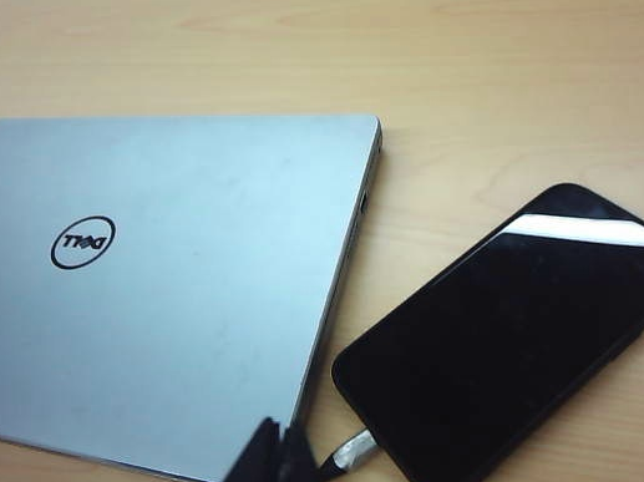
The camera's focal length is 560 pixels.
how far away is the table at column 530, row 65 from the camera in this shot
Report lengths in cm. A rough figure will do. 39 centimetres from the camera.
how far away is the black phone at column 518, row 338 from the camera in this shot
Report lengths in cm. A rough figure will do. 25 centimetres from the camera.
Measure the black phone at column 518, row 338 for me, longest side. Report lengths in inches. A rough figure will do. Probably 6 inches.
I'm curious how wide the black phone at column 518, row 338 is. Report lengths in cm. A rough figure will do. roughly 8 centimetres
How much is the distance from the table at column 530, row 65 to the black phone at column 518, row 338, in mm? Around 217 millimetres, point to point.
